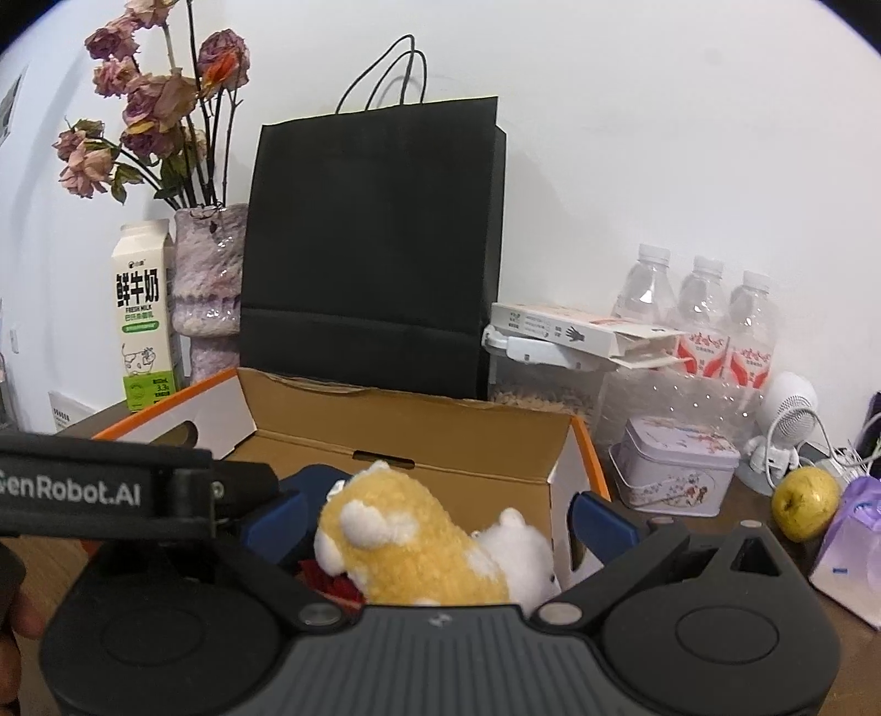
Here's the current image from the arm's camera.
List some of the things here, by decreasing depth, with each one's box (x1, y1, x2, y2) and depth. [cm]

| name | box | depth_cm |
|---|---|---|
| milk carton | [112, 219, 183, 411] | 40.6 |
| textured ceramic vase | [172, 204, 247, 383] | 38.1 |
| clear plastic bottle | [612, 244, 676, 325] | 36.5 |
| clear plastic bottle | [669, 256, 728, 378] | 36.0 |
| open cardboard box | [96, 368, 608, 589] | 35.9 |
| black paper bag | [240, 97, 505, 398] | 34.1 |
| clear plastic bottle | [721, 271, 777, 388] | 33.7 |
| dried pink flower | [121, 128, 175, 160] | 27.3 |
| white plush toy | [472, 508, 561, 618] | 19.8 |
| yellow plush toy | [314, 462, 509, 606] | 16.2 |

